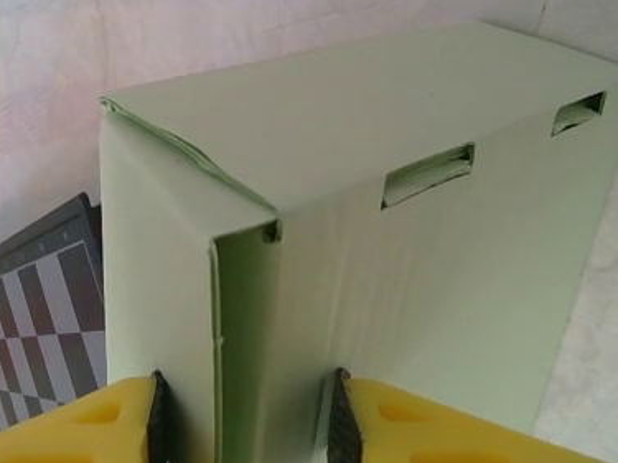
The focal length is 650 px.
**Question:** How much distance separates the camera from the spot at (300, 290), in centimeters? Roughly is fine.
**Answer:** 8

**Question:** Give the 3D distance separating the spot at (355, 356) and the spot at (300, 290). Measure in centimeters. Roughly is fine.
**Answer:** 2

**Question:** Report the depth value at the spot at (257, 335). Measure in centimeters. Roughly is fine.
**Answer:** 8

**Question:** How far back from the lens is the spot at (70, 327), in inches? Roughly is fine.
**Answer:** 13

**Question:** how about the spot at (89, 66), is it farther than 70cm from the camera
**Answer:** No

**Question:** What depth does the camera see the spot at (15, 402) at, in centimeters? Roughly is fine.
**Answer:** 46

